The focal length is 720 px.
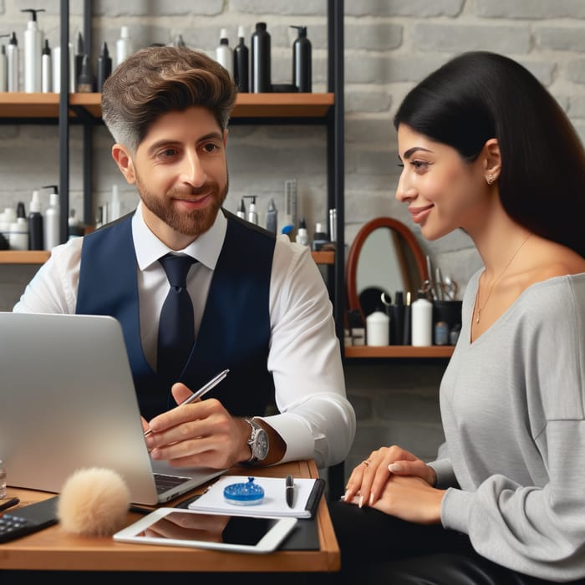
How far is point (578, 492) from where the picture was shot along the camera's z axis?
2.97ft

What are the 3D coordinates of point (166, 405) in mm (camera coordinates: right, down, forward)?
(-261, 235, 1501)

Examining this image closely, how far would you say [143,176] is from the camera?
5.00 feet

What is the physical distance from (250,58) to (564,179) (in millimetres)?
1450

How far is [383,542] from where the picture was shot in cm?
113

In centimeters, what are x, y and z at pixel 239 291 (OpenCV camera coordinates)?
(-11, 0, 156)

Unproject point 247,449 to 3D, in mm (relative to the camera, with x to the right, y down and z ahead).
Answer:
(-68, 239, 1101)

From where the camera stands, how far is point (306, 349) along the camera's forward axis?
153cm

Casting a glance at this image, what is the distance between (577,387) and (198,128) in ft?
2.97

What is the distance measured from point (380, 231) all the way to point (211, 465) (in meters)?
1.60

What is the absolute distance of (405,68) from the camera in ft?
8.36

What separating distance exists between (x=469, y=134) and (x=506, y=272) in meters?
0.23

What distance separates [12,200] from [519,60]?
1.86 meters

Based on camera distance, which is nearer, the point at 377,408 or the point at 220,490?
the point at 220,490

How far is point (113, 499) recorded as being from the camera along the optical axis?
0.80 metres

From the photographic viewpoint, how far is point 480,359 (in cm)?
110

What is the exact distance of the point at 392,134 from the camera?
2547mm

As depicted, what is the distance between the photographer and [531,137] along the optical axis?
1.12 metres

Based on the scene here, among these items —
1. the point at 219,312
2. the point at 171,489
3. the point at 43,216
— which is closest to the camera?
the point at 171,489

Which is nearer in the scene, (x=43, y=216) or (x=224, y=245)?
(x=224, y=245)

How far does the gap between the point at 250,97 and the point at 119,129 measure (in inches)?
31.3

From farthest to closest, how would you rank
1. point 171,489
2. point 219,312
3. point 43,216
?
point 43,216 > point 219,312 > point 171,489

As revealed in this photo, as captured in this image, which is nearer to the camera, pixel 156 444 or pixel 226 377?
pixel 156 444
